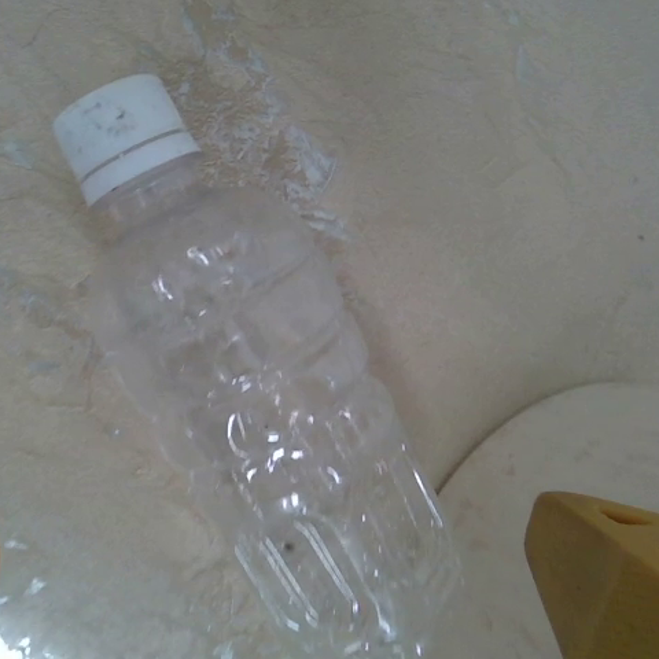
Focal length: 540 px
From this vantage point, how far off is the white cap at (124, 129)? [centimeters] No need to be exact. 12 centimeters
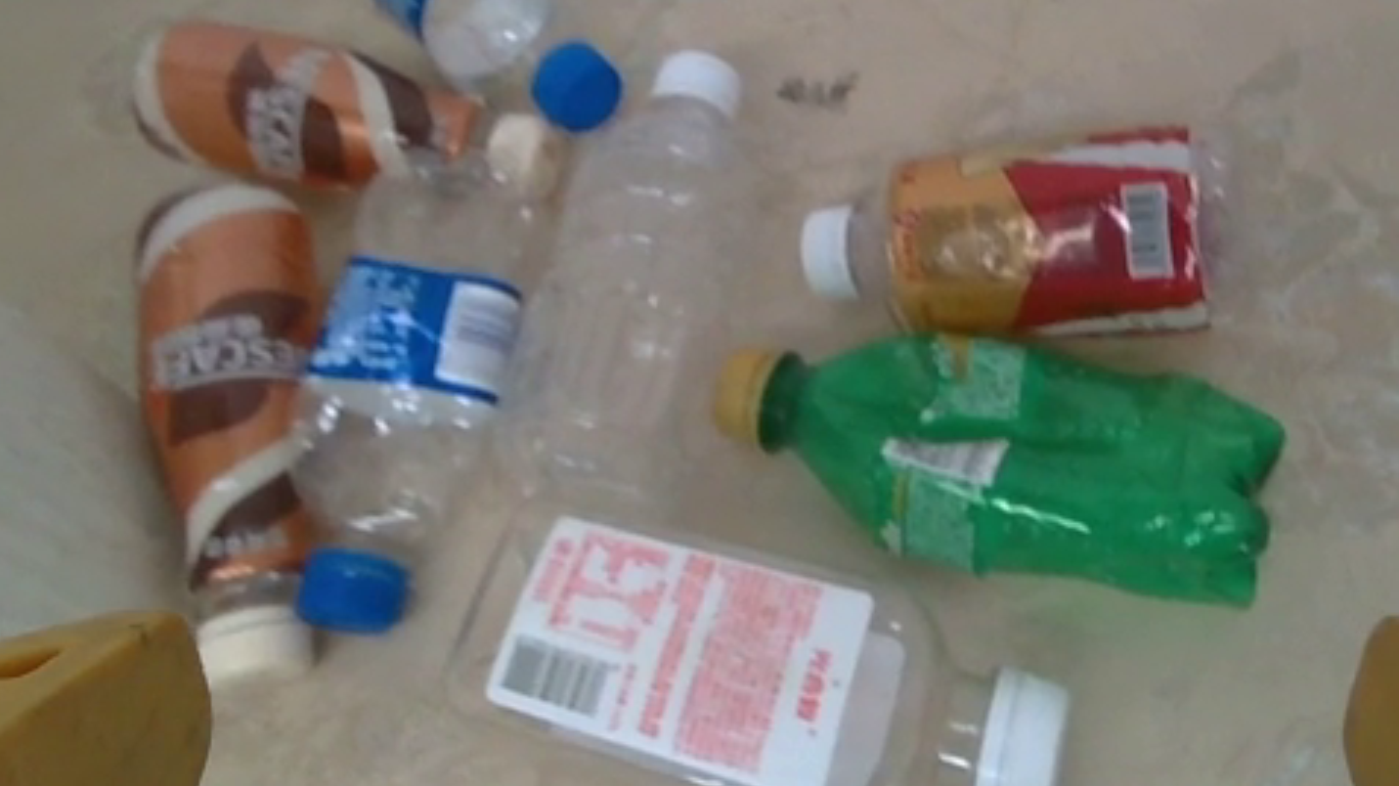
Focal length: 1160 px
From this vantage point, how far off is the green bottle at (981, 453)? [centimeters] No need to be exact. 30 centimeters
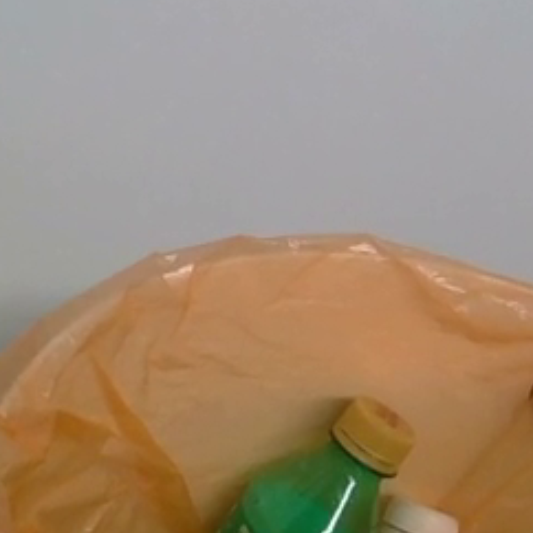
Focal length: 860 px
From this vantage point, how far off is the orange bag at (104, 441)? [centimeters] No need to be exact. 30 centimeters
